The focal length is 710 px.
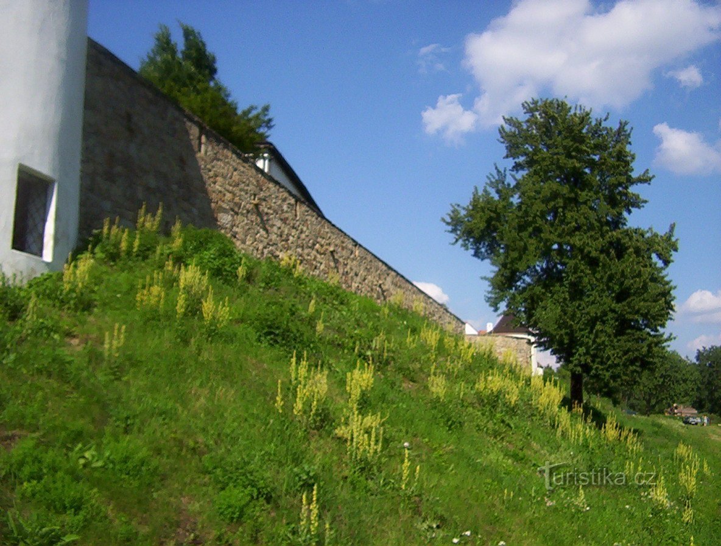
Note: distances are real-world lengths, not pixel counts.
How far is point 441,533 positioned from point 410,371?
506 centimetres

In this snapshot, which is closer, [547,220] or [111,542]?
[111,542]

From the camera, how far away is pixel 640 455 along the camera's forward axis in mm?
13352

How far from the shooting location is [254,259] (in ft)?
47.1

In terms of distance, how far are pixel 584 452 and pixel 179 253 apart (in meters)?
7.25

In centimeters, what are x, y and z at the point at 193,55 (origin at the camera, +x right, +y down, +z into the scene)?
(-569, -742, 2436)

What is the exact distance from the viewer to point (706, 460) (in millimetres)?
16984

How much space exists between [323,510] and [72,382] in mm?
2587

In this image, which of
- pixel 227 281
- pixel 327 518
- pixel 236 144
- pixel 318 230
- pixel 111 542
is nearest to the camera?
pixel 111 542

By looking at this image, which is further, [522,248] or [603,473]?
[522,248]

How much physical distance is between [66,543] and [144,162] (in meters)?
8.70

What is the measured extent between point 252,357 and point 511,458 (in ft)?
12.6

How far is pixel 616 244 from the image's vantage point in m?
20.6

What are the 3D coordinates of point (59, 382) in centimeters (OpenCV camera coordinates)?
(-276, 101, 655)

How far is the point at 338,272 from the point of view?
1902 cm

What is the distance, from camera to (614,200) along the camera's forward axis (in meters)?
21.5

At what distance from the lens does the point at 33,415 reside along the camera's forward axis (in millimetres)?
5836

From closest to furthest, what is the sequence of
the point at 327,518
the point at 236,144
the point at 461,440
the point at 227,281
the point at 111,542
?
the point at 111,542 < the point at 327,518 < the point at 461,440 < the point at 227,281 < the point at 236,144

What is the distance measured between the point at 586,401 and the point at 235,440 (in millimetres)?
17828

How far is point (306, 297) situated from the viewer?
13.5 meters

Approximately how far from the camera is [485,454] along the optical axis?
9.31 meters

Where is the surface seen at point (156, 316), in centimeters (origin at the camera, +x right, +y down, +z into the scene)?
(-252, 54, 877)

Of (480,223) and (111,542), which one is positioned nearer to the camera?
(111,542)
